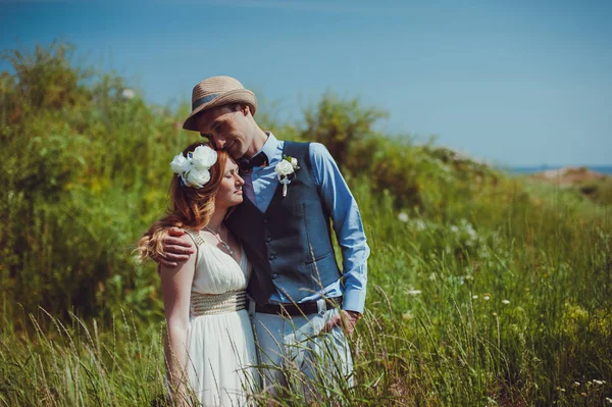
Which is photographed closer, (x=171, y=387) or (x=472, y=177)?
(x=171, y=387)

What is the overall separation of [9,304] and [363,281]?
3.48 meters

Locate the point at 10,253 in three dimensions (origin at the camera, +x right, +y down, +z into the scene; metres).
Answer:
(-3.01, 0.51, 5.44)

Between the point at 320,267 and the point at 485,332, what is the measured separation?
34.5 inches

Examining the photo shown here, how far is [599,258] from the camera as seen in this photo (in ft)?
11.9

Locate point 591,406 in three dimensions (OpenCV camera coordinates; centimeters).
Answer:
(133, 95, 249)

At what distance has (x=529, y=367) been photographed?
2920 millimetres

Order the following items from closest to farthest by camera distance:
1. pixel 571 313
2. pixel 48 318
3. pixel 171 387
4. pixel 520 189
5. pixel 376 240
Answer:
pixel 171 387, pixel 571 313, pixel 376 240, pixel 48 318, pixel 520 189

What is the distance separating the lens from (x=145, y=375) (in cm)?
285

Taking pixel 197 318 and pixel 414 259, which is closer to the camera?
pixel 197 318

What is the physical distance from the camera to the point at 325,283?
279cm

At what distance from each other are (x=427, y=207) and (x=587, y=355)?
5580mm

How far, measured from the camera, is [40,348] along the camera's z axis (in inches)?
173

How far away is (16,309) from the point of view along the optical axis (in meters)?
4.91

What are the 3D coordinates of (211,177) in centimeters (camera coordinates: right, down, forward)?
(-48, -13, 273)

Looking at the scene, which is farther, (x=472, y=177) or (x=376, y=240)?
(x=472, y=177)

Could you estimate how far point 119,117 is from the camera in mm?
7547

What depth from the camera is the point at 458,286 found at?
145 inches

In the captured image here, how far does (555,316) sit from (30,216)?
5138 mm

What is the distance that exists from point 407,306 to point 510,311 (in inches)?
28.1

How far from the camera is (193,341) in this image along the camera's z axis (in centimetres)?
272

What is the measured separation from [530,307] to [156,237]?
93.1 inches

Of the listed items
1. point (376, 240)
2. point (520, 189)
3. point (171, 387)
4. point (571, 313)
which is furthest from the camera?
point (520, 189)
